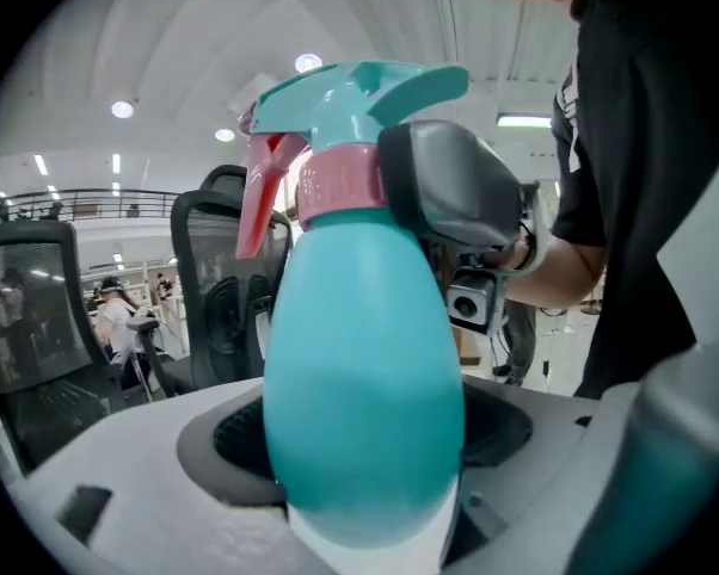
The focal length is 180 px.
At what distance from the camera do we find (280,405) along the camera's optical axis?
0.208 ft

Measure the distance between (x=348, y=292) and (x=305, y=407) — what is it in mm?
47

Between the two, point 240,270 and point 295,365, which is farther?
point 240,270

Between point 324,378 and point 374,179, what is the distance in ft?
0.27

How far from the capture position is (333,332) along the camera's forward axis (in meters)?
0.06

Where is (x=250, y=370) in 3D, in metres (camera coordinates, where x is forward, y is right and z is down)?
(0.501, -0.354, 0.269)

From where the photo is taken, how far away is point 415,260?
7.5 cm

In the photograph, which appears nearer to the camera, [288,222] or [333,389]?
[333,389]

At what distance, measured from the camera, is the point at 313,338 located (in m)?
0.07

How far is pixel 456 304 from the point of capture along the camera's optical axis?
0.13 m

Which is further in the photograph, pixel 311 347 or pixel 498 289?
pixel 498 289

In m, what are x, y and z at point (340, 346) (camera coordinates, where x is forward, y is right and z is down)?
(0.062, -0.007, 0.021)

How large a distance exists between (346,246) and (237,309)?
0.64 m

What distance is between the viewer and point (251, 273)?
60.1cm

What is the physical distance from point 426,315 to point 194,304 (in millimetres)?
570

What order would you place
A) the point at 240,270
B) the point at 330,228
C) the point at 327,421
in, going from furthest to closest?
the point at 240,270
the point at 330,228
the point at 327,421

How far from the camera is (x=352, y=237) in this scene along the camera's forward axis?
71mm

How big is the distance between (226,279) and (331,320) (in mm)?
597

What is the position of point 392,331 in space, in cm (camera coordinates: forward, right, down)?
(6.3, 1.2, 1.6)

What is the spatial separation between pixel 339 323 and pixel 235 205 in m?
0.57

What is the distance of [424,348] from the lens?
0.06 meters

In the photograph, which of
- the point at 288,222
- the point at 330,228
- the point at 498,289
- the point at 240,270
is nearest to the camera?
the point at 330,228

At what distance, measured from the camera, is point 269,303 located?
24.36 inches
